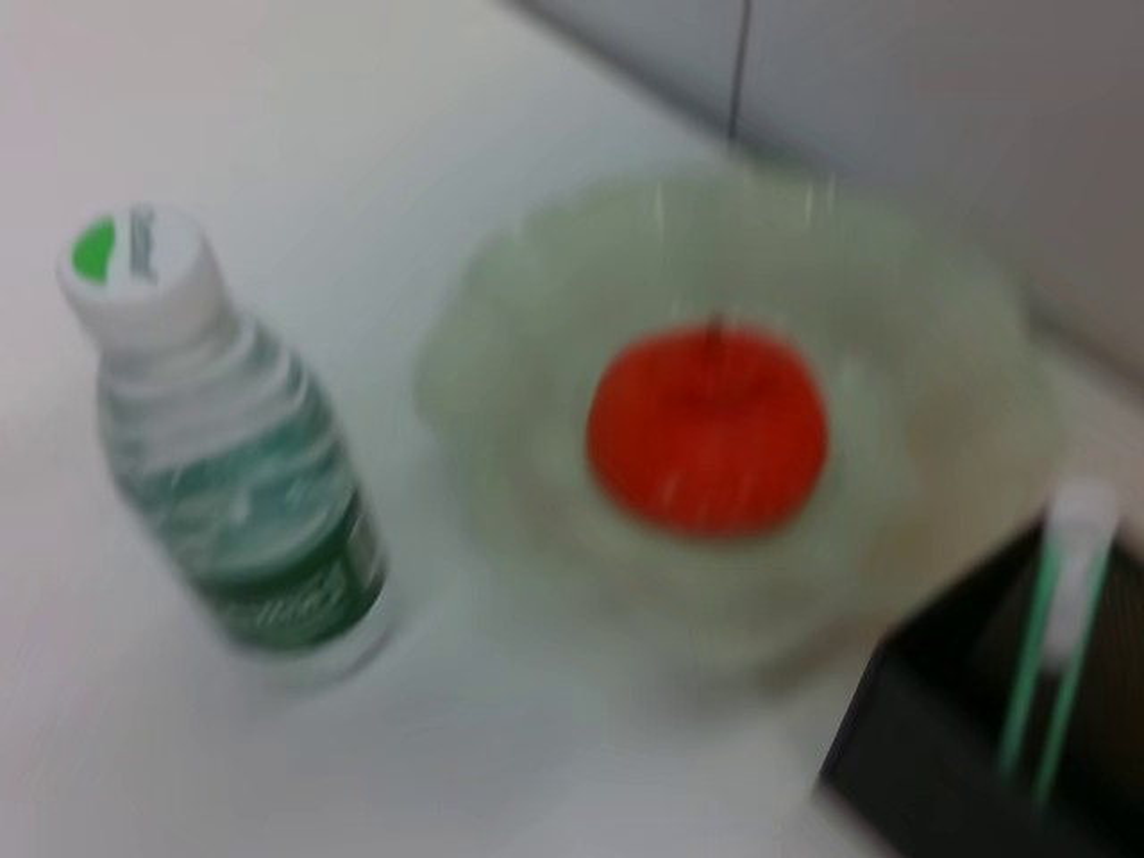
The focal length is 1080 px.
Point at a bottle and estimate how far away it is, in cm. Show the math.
Pixel: (235, 503)
Edge pixels: (133, 509), (316, 378)
Span in the image = √((316 - 133)² + (509 - 378)²) = 225 px
Actual span ≈ 5.6 cm
Depth = focal length × actual span / span in the image = 1080 × 5.6 / 225 = 26.9 cm
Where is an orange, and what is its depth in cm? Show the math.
Pixel: (706, 428)
Edge pixels: (598, 391), (821, 468)
Span in the image = √((821 - 598)² + (468 - 391)²) = 236 px
Actual span ≈ 8.2 cm
Depth = focal length × actual span / span in the image = 1080 × 8.2 / 236 = 37.5 cm
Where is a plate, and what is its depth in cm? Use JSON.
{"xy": [538, 269], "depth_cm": 41.7}
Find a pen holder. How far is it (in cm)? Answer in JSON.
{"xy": [966, 771], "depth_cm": 24.8}
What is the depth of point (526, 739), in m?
0.347
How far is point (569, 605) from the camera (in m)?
0.376
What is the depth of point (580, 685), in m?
0.357
